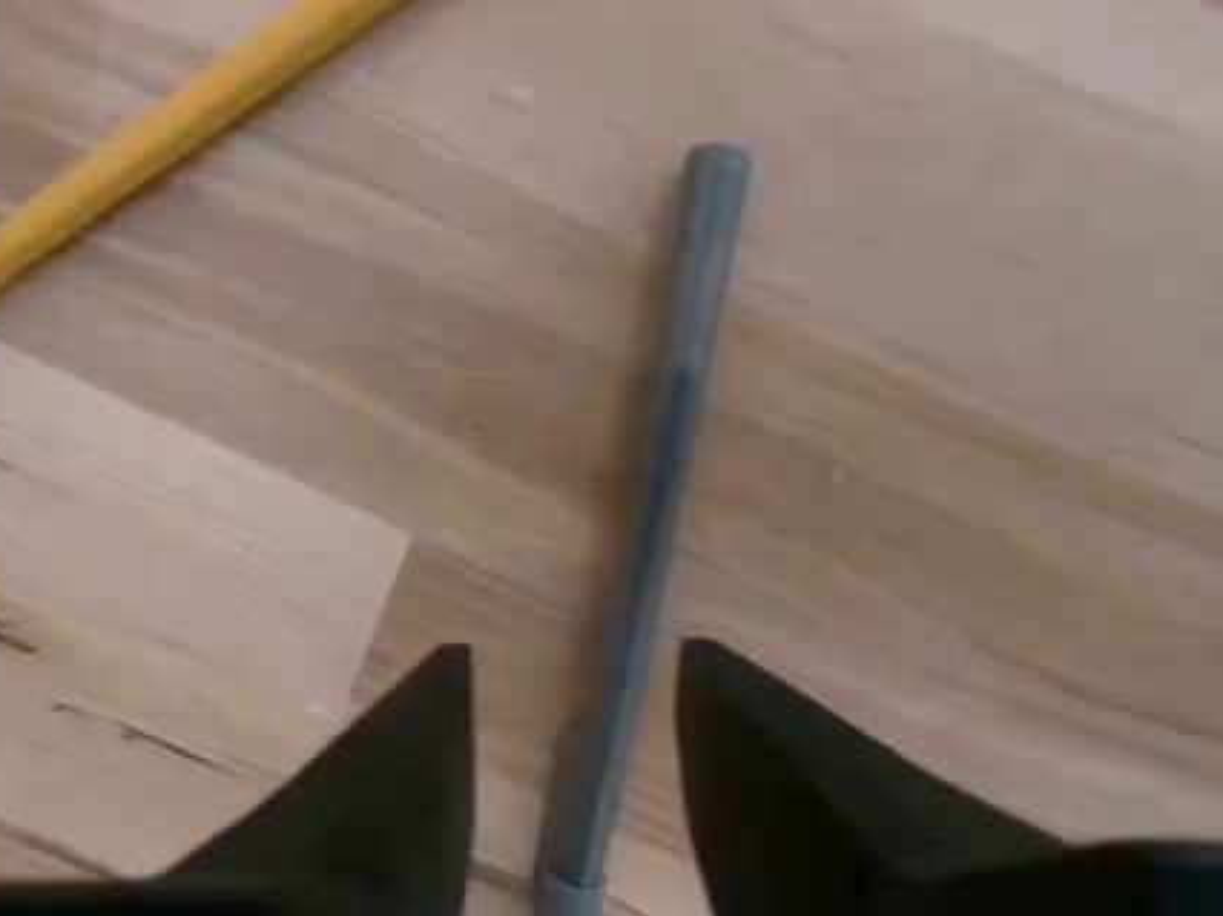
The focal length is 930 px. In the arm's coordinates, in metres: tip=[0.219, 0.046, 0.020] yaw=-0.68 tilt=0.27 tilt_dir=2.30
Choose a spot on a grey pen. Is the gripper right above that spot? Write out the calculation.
Grey pen: pixel (641, 503)
Spot straight below the gripper: (611, 584)
Error right in the picture ≈ 0.003 m
Error up in the picture ≈ 0.012 m
Picture right, in the arm's axes = (cos(yaw), sin(yaw)) = (cos(-0.68), sin(-0.68)) = (0.778, -0.629)
Picture up, in the arm's axes = (-sin(yaw), cos(yaw)) = (0.629, 0.778)
Move = error right · picture right + error up · picture up = 0.003 · (0.778, -0.629) + 0.012 · (0.629, 0.778) = (0.010, 0.007) m
Target = tip + move = (0.219, 0.046) + (0.010, 0.007) = (0.229, 0.053) m
Length of the move = √(0.010² + 0.007²) = 0.012 m
Lined up (within 0.02 m)? 0.012 < 0.02, so yes
